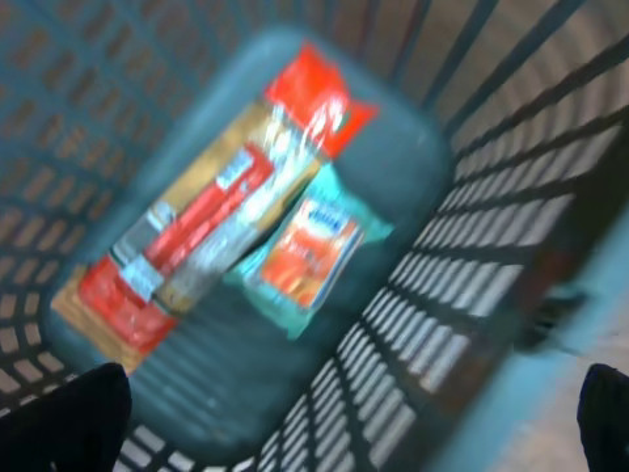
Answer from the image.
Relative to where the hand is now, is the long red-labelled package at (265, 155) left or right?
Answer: Left.
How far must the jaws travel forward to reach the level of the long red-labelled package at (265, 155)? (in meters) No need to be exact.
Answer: 0.27 meters.
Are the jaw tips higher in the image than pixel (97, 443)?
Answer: Yes.
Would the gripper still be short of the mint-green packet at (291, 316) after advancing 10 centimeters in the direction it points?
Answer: Yes.
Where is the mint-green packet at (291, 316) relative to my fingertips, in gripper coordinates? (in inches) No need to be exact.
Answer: Left by 2 inches, down by 6 inches, forward by 9 inches.
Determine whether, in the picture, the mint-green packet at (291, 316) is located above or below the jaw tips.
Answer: Above.
